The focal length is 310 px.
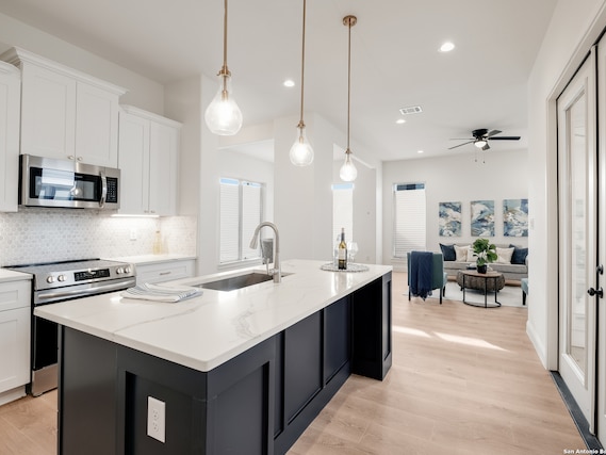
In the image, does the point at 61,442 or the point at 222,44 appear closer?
the point at 61,442

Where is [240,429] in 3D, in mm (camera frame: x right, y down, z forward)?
(-236, 766, 1200)

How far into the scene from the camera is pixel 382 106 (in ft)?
15.3

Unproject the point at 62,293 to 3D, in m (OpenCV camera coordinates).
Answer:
(-1.88, 0.52, 2.54)

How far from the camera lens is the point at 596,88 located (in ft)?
6.07

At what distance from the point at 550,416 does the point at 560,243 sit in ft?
4.45

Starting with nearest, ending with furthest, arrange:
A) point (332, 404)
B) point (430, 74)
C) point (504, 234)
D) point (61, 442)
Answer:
point (61, 442) < point (332, 404) < point (430, 74) < point (504, 234)

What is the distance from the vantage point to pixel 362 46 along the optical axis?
10.2ft

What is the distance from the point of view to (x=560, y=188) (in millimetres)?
2617

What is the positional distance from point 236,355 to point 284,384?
80 cm

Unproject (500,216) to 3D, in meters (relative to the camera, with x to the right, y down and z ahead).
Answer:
(4.76, -0.26, 7.41)

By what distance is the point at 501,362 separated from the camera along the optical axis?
9.60ft

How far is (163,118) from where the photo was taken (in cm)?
364

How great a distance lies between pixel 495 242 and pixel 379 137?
390 centimetres

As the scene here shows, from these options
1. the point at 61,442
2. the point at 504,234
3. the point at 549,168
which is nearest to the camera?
the point at 61,442

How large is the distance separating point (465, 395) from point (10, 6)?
4.77 meters

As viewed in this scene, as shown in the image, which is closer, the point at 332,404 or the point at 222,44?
the point at 332,404

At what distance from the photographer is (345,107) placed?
185 inches

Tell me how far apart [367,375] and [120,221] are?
3063 millimetres

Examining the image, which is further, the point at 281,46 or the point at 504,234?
the point at 504,234

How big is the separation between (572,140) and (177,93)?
408 centimetres

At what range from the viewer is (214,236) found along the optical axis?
12.8 feet

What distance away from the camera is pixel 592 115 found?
1.88 meters
